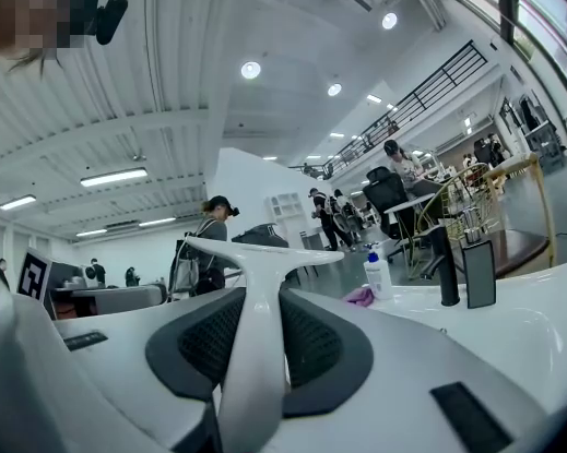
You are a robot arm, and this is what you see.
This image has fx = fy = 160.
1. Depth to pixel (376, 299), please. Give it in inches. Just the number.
17.7
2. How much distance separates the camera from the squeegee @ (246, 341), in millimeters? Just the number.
83
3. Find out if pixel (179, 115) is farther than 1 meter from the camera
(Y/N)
Y
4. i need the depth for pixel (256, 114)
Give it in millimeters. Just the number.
5302
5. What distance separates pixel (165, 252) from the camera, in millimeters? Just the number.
4210
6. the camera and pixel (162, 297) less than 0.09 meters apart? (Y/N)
N
